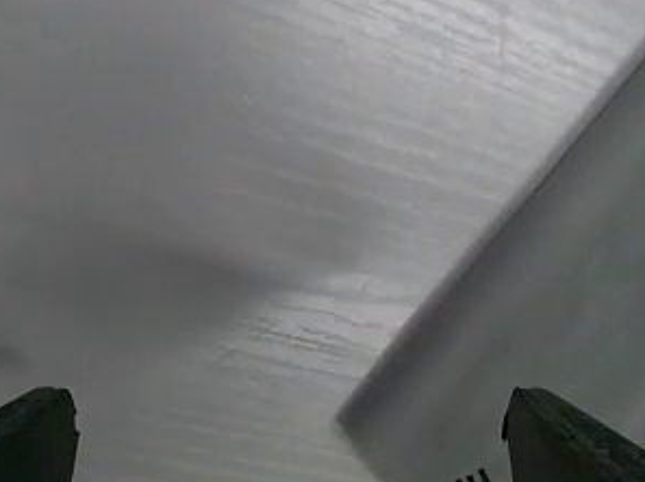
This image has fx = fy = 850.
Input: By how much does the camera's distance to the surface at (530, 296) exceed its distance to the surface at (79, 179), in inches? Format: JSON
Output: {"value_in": 1.5}
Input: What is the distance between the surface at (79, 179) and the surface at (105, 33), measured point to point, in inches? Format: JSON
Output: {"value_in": 1.0}
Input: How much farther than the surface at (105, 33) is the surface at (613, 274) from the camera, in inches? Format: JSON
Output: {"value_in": 2.0}
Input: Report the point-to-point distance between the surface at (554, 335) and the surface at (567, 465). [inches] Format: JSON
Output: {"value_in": 3.9}
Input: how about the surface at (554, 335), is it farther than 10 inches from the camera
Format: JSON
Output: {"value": false}
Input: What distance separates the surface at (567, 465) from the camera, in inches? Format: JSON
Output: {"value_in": 4.0}
